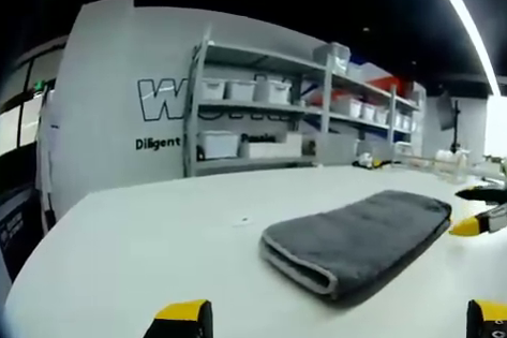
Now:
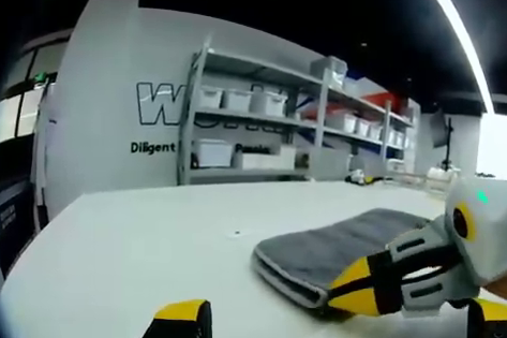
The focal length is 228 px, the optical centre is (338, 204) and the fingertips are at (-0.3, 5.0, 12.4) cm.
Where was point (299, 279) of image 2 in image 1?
[308, 262]
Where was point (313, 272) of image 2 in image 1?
[323, 254]
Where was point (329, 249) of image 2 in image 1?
[339, 231]
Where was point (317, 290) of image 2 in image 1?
[328, 274]
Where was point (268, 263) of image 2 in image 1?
[276, 248]
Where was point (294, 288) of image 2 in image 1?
[303, 272]
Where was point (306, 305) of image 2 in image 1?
[316, 290]
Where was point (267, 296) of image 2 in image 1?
[275, 282]
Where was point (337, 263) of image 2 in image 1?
[347, 245]
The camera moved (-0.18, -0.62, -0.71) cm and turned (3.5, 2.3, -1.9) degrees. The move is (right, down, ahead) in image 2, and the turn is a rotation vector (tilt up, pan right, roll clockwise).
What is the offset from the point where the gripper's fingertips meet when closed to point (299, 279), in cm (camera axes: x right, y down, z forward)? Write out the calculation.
Match in image 1: (308, 262)
Lens distortion: small
Without the rotation = (308, 262) rotated by (-3.5, -2.3, 1.9) degrees = (296, 276)
Shift in x = 296 - 299 = -3 px, too small to triangulate
Depth ≈ 21.4 cm
Right of the camera ≈ -3.8 cm
Down from the camera ≈ 7.3 cm
Offset = (right, down, depth) - fingertips = (-3.8, 7.3, 21.4) - (-0.3, 5.0, 12.4) = (-3.5, 2.3, 9.0) cm
Between the fingers? no
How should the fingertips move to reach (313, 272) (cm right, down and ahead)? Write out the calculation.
Match in image 1: (323, 254)
Lens distortion: small
Without the rotation = (323, 254) rotated by (-3.5, -2.3, 1.9) degrees = (312, 268)
Shift in y = 268 - 272 = -4 px, too small to triangulate
Depth ≈ 23.2 cm
Right of the camera ≈ -2.6 cm
Down from the camera ≈ 7.1 cm
Offset = (right, down, depth) - fingertips = (-2.6, 7.1, 23.2) - (-0.3, 5.0, 12.4) = (-2.3, 2.1, 10.8) cm
Between the fingers? no
